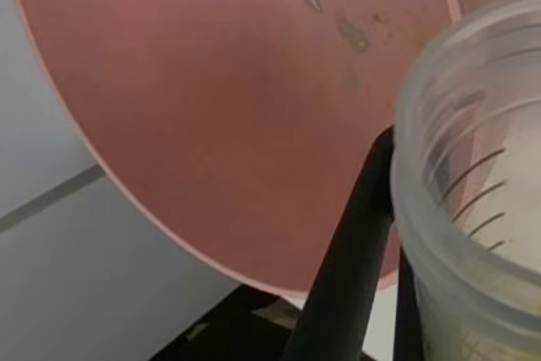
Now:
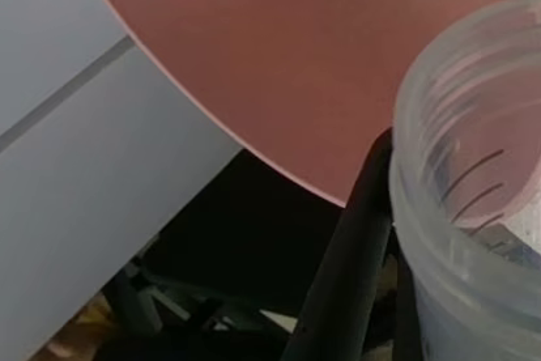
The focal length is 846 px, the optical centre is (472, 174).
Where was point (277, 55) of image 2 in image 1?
[213, 148]
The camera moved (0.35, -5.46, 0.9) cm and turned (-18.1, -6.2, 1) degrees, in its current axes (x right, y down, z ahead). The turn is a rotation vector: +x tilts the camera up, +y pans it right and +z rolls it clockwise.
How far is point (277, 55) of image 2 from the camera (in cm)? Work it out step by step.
Match in image 1: (213, 148)
Lens distortion: small
With the camera's turn undone = (213, 148) rotated by (18.1, 6.2, -1) degrees = (296, -123)
Shift in y = -123 − 55 = -178 px
Pixels from centre = -123 − 174 = -297 px
Depth = (focal length × move down − pixels from centre × move ahead) ÷ shift = (846 × (-5.46) − (-297) × 0.9) ÷ (-178) = (-4619.16 − (-267.3)) ÷ (-178) = -4351.86 ÷ (-178) = 24.4 cm
